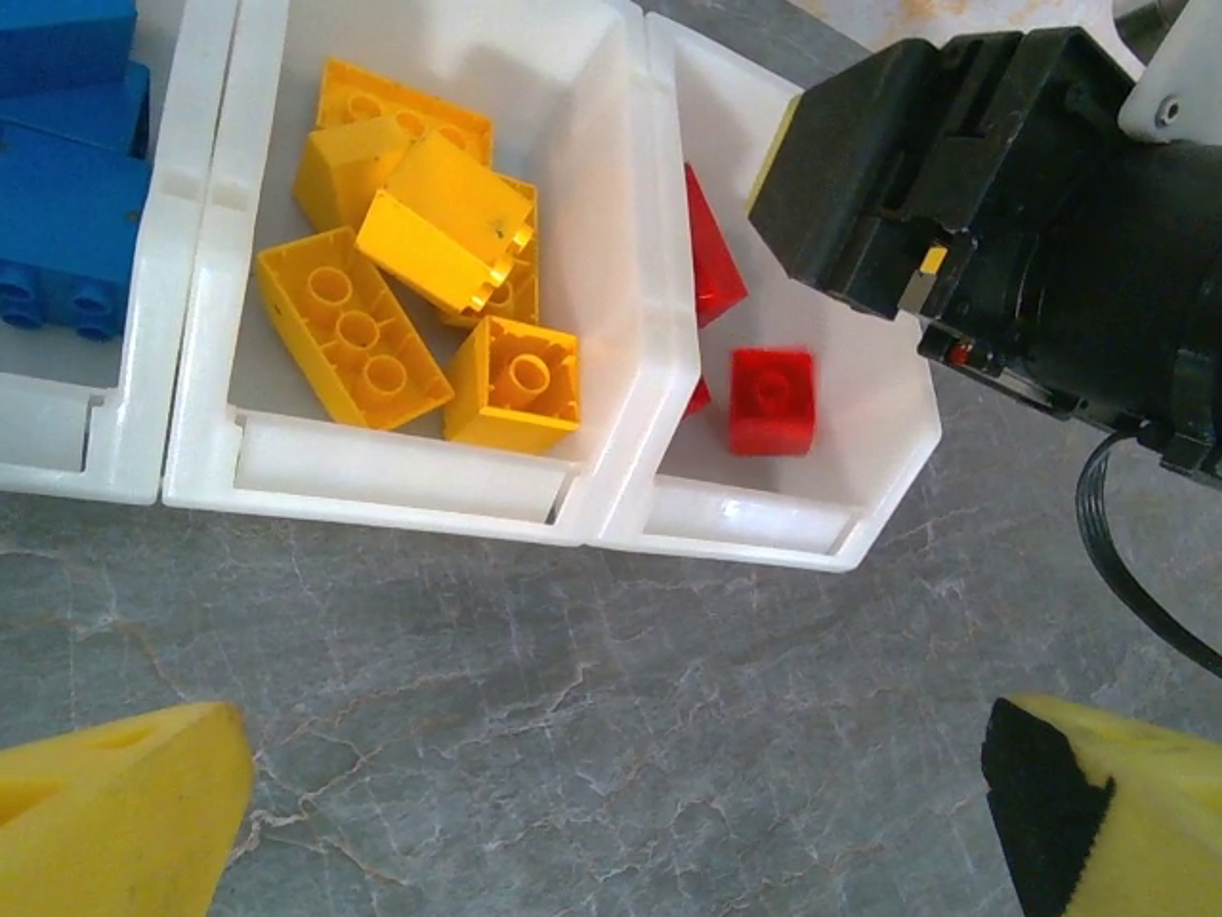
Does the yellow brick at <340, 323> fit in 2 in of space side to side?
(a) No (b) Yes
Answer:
b
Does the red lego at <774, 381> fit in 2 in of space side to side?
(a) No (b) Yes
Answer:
b
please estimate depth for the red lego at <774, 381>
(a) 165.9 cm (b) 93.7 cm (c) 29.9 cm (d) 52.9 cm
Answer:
c
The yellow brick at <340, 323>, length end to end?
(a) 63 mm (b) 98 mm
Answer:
a
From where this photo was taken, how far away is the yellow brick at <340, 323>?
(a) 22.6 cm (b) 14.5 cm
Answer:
a
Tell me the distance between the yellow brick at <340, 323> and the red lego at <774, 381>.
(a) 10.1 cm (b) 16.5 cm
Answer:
b
